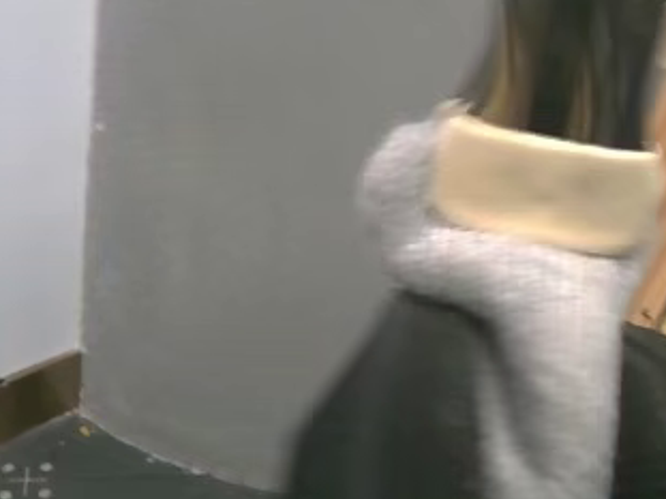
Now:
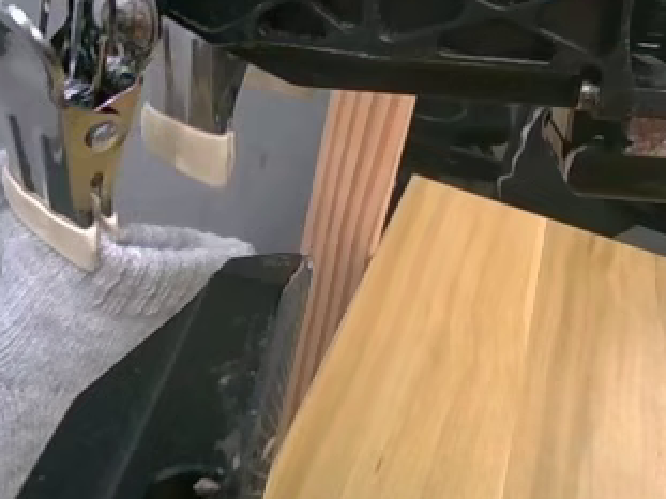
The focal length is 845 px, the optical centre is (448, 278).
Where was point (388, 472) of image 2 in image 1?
out of view
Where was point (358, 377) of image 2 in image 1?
hidden
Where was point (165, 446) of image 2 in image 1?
on the gripper
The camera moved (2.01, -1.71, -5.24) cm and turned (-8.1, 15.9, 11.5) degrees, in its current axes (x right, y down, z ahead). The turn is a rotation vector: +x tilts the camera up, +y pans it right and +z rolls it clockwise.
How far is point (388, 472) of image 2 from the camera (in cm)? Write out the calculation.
In image 1: out of view, so can't triangulate
Depth ≈ 39.7 cm
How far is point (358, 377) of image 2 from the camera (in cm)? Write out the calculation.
In image 1: hidden, so can't triangulate
Depth ≈ 45.5 cm
